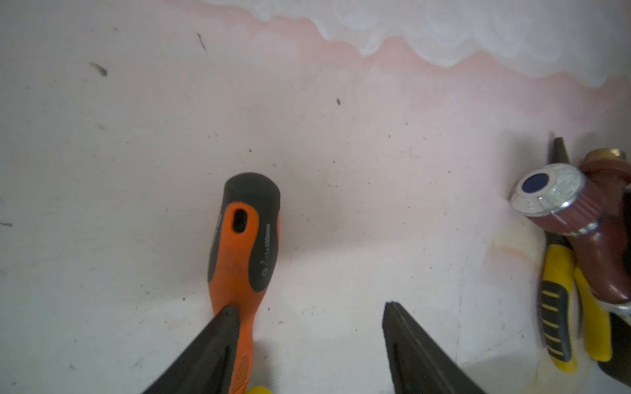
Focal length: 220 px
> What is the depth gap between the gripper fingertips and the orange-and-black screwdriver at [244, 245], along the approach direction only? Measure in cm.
0.7 centimeters forward.
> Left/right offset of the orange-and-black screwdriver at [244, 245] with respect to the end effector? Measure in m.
Close to 0.027 meters to the left.
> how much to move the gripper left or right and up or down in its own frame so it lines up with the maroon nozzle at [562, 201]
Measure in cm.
It's 15.0 centimeters to the right and 2.4 centimeters up in the gripper's frame.
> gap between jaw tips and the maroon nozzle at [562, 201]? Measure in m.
It's 0.161 meters.
